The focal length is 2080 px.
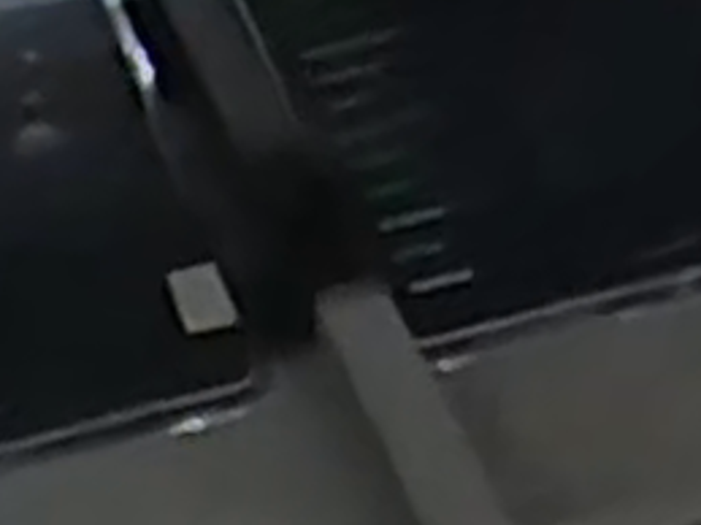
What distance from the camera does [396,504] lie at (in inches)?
19.89

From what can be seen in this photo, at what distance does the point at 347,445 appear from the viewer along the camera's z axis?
0.53m

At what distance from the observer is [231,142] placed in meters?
0.62

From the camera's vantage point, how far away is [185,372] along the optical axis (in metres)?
0.57

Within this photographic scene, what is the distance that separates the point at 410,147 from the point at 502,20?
6.5cm

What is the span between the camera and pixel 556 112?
635 millimetres

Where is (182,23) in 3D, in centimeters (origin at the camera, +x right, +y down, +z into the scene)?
(-5.3, -7.6, 66.5)

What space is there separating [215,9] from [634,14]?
13.4 centimetres

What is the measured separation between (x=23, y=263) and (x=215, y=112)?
7.9cm

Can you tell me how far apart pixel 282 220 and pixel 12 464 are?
0.11 meters

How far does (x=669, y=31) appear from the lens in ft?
2.16

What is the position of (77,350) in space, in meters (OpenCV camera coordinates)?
(-0.075, 0.024, 0.573)

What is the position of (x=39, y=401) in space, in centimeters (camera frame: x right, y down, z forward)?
(-8.4, 3.8, 56.5)

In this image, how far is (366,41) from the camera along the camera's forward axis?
0.66m

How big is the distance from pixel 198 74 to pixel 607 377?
0.17 meters

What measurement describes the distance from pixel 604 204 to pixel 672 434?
0.09 metres

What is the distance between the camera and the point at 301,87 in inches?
25.14

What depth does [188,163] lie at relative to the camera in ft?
2.02
